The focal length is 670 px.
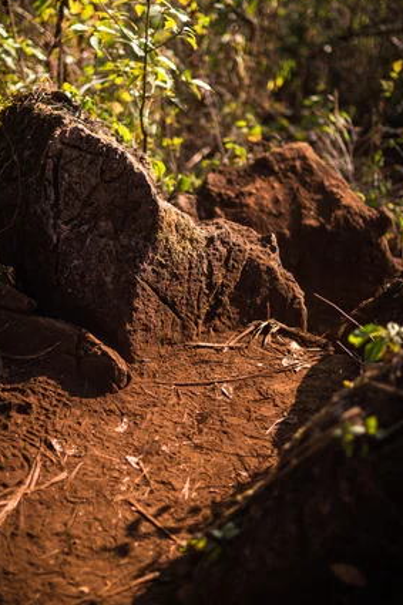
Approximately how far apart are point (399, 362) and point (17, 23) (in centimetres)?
440

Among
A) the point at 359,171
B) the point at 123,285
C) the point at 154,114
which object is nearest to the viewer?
the point at 123,285

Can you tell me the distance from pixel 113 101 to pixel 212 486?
8.73ft

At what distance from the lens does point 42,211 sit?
2949 millimetres

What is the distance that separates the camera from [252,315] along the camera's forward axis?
339cm

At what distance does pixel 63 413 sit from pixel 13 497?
43cm

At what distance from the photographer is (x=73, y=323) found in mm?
3014

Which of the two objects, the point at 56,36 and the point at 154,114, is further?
the point at 154,114

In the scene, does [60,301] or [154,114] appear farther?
[154,114]

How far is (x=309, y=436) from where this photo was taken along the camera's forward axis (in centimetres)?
208

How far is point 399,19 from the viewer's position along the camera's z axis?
6.75 metres

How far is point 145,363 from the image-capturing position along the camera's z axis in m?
2.98

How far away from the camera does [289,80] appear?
7243 mm

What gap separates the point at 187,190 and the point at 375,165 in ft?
6.97

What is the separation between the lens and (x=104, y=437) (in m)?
2.63

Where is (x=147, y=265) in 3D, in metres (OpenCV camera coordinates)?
(-0.24, -0.17, 2.98)

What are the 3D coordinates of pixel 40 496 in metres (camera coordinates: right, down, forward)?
(-0.56, 0.67, 2.36)

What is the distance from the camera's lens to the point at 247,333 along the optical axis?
3280 mm

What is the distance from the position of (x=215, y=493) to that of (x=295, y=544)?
0.60m

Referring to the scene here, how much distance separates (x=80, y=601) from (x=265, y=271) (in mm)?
1845

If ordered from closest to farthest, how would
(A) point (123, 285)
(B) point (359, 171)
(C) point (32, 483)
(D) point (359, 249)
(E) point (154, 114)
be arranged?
1. (C) point (32, 483)
2. (A) point (123, 285)
3. (D) point (359, 249)
4. (E) point (154, 114)
5. (B) point (359, 171)

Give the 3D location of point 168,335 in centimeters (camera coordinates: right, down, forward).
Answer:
(-15, 15, 309)

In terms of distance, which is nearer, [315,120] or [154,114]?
[154,114]
